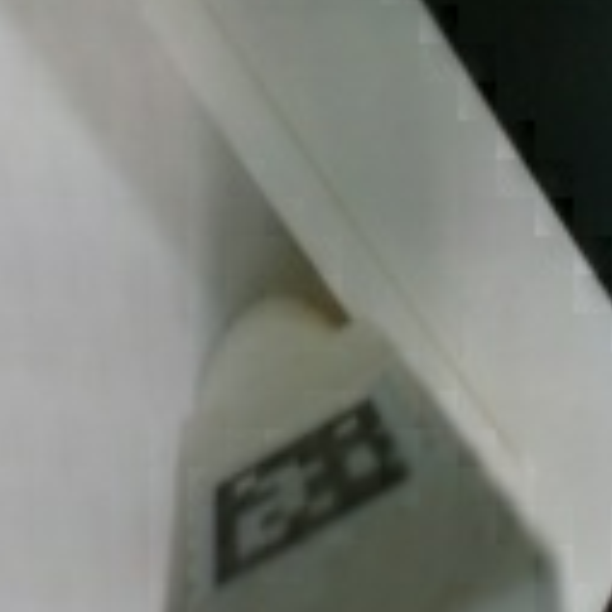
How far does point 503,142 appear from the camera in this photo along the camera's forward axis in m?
0.120

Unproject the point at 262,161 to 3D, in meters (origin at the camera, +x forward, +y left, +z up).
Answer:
(0.114, 0.006, 0.012)

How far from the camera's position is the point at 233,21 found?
11.1 cm

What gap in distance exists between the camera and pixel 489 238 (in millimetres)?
120

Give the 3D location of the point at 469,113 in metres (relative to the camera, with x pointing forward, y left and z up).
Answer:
(0.118, -0.025, 0.017)

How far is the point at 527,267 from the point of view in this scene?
122 mm

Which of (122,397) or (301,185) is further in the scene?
(122,397)

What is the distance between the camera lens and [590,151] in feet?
0.495

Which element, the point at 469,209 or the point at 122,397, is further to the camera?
the point at 122,397

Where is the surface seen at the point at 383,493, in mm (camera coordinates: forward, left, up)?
(80, -8, -11)

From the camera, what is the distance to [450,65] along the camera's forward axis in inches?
4.60

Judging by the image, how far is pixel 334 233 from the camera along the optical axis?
0.382 ft

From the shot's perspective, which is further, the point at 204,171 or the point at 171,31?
the point at 204,171

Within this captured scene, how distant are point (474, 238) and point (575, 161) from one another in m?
0.041

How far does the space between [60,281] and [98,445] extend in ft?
0.061

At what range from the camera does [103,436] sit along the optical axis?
14.0cm

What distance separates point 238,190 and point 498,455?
5.3 cm

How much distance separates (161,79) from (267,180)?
0.105ft

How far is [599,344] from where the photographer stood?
0.410 ft
